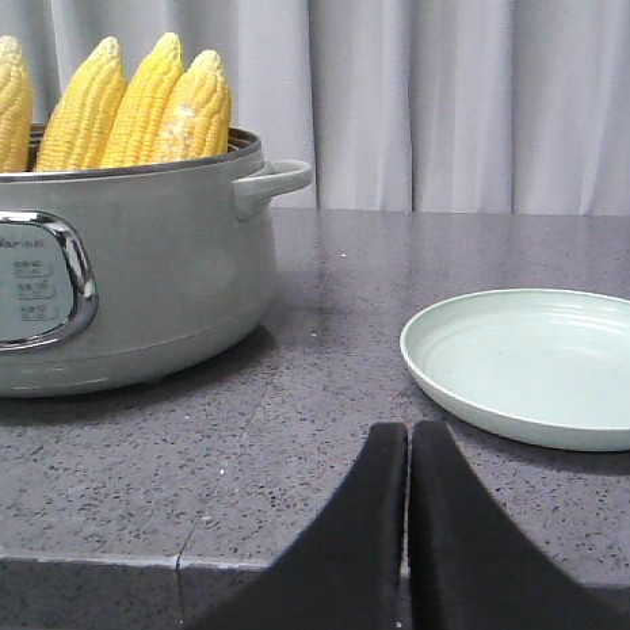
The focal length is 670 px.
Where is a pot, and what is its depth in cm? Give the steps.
Location: (123, 274)
Opposite edges: (124, 168), (162, 376)
Size in the image = √((162 - 124)² + (376 - 168)²) = 211 px
Real size ≈ 12.1 cm
Distance from the camera = focal length × real size / size in the image = 670 × 12.1 / 211 = 38.4 cm
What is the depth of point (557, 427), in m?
0.32
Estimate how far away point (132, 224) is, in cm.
35.8
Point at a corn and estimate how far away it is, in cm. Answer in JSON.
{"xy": [81, 118], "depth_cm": 48.8}
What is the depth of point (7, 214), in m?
0.33
